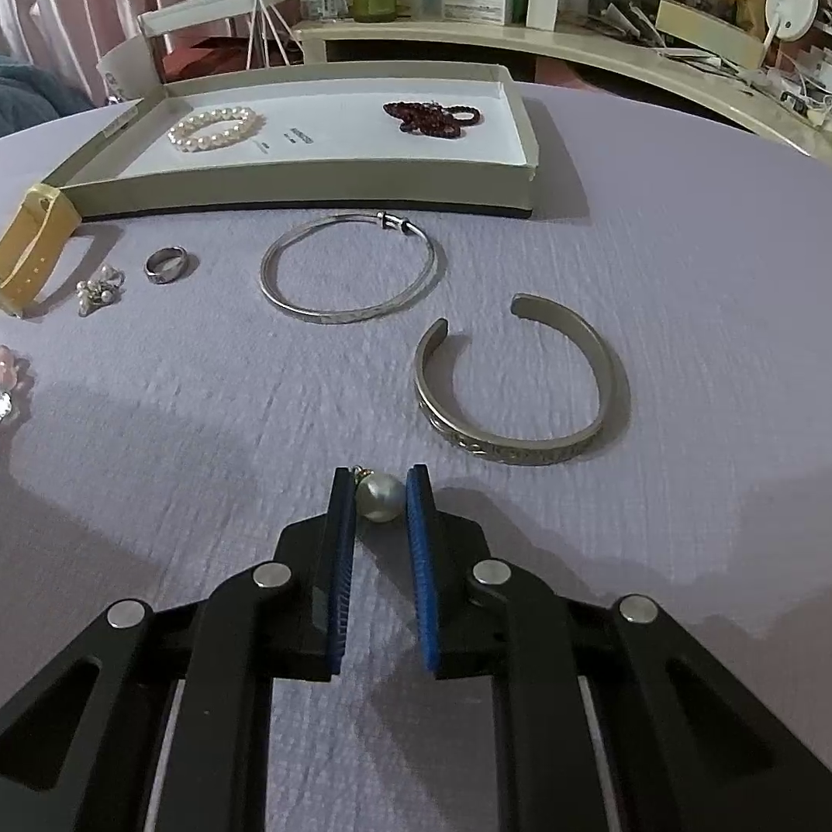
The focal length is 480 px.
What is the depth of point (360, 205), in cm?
22.8
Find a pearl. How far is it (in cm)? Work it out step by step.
Location: (381, 497)
Edges: (379, 471), (379, 523)
Span in pixels = 523 − 471 = 52 px
Actual span ≈ 1.4 cm
Depth = focal length × actual span / span in pixels = 480 × 1.4 / 52 = 12.9 cm
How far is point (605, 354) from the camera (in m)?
0.156
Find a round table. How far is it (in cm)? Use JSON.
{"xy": [732, 260], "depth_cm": 19.8}
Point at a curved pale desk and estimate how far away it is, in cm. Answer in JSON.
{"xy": [615, 51], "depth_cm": 56.6}
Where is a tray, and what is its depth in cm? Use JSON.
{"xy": [305, 187], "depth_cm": 22.0}
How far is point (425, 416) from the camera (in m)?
0.150
